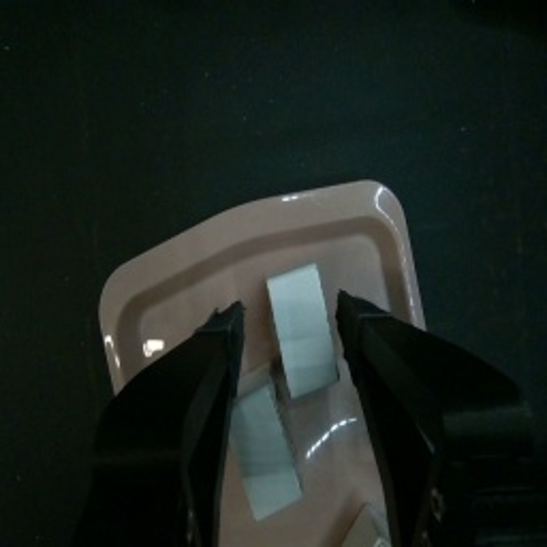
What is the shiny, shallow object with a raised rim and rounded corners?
A tray
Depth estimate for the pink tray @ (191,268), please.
Approximately 6.6 inches.
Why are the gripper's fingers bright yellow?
The gripper's fingers aren't yellow; they are black.
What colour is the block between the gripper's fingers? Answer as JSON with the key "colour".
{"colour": "white"}
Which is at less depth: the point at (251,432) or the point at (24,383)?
The point at (251,432).
